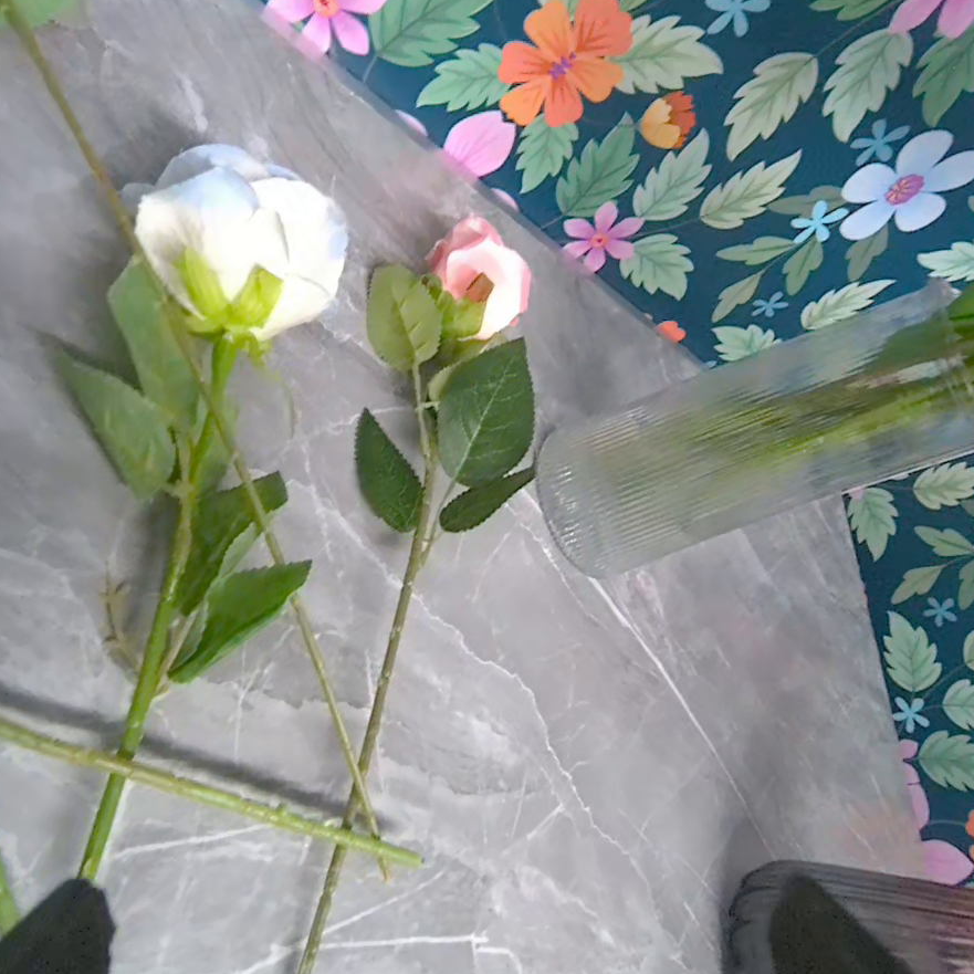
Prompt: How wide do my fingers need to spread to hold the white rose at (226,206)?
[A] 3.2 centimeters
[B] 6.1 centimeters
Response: B

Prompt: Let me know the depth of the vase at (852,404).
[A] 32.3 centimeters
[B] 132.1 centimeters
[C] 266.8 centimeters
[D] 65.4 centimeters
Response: A

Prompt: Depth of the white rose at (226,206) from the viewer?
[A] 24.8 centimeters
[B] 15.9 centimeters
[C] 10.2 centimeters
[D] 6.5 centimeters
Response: A

